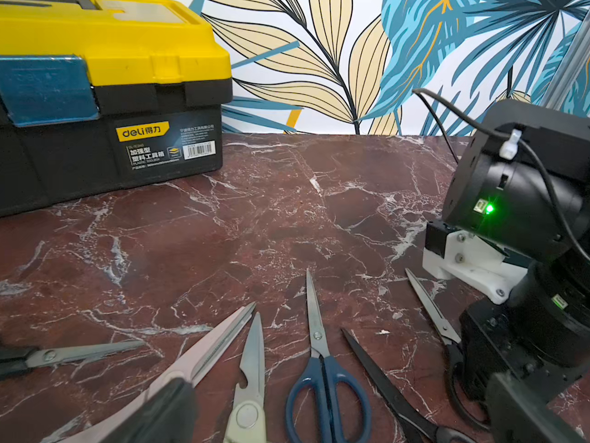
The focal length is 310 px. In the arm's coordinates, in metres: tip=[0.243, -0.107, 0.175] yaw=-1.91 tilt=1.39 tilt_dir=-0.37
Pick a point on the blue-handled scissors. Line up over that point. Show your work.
Blue-handled scissors: pixel (324, 374)
Going straight down, the gripper lands: below the picture
Error right in the picture ≈ 0.019 m
Error up in the picture ≈ 0.086 m
Picture right, in the arm's axes = (cos(yaw), sin(yaw)) = (cos(-1.91), sin(-1.91)) = (-0.333, -0.943)
Picture up, in the arm's axes = (-sin(yaw), cos(yaw)) = (0.943, -0.333)
Move = error right * picture right + error up * picture up = 0.019 * (-0.333, -0.943) + 0.086 * (0.943, -0.333) = (0.075, -0.047) m
Goal = tip + move = (0.243, -0.107) + (0.075, -0.047) = (0.318, -0.154) m
Distance to move = sqrt(0.075^2 + (-0.047)^2) = 0.089 m
Already lined up (within 0.02 m)? 0.089 >= 0.02, so no
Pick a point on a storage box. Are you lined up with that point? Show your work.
Storage box: pixel (65, 92)
Going straight down, the gripper lands: below the picture
Error right in the picture ≈ -0.256 m
Error up in the picture ≈ 0.248 m
Picture right, in the arm's axes = (cos(yaw), sin(yaw)) = (cos(-1.91), sin(-1.91)) = (-0.333, -0.943)
Picture up, in the arm's axes = (-sin(yaw), cos(yaw)) = (0.943, -0.333)
Move = error right * picture right + error up * picture up = -0.256 * (-0.333, -0.943) + 0.248 * (0.943, -0.333) = (0.319, 0.159) m
Goal = tip + move = (0.243, -0.107) + (0.319, 0.159) = (0.562, 0.052) m
Distance to move = sqrt(0.319^2 + 0.159^2) = 0.356 m
Lined up (within 0.02 m)? 0.356 >= 0.02, so no
